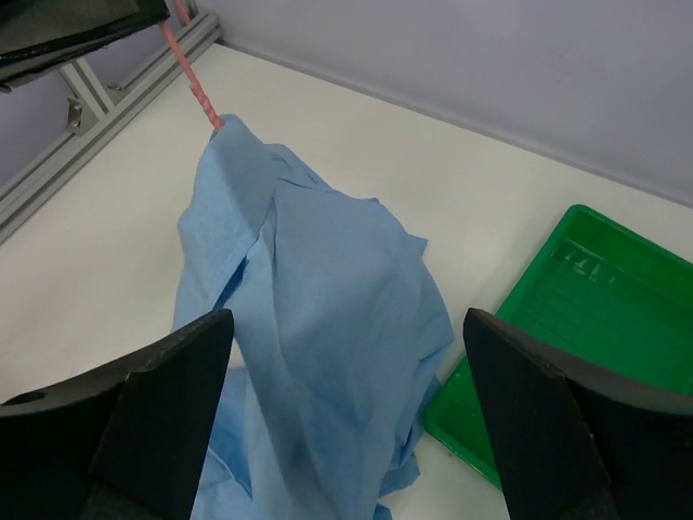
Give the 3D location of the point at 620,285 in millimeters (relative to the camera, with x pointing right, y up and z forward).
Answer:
(368, -28, 572)

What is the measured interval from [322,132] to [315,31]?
188 millimetres

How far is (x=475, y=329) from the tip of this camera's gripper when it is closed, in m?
0.044

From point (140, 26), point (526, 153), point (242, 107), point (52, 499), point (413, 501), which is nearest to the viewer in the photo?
point (52, 499)

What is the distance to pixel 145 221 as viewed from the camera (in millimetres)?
638

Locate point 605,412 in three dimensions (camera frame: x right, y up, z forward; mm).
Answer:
(42, -24, 69)

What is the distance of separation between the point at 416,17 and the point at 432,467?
617mm

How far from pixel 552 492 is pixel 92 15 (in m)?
0.234

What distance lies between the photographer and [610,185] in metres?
0.659

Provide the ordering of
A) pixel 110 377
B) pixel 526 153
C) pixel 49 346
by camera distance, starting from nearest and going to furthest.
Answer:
pixel 110 377
pixel 49 346
pixel 526 153

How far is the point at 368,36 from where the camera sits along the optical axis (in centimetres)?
69.7

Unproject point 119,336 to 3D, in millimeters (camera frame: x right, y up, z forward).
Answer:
(-302, -94, 550)

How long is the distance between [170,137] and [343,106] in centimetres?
30.4

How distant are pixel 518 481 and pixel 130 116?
2.714 ft

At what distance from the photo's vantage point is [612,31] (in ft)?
1.718

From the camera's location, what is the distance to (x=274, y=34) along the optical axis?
2.597 feet

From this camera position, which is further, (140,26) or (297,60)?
(297,60)

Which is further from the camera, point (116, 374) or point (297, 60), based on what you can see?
point (297, 60)

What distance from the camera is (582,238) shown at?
58.8cm

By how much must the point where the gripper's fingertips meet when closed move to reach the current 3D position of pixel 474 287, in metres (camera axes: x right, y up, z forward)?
(0.171, -0.012, 0.428)

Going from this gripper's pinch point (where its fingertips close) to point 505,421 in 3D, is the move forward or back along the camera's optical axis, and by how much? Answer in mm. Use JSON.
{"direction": "back", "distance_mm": 35}

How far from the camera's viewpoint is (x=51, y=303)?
575 millimetres

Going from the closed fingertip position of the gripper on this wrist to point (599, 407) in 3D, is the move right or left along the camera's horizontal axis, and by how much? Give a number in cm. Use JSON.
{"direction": "right", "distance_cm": 4.4}

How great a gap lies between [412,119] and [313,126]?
0.561ft

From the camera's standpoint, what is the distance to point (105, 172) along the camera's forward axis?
0.687m

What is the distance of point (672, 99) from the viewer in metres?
0.551

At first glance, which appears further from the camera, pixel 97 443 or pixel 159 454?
pixel 159 454
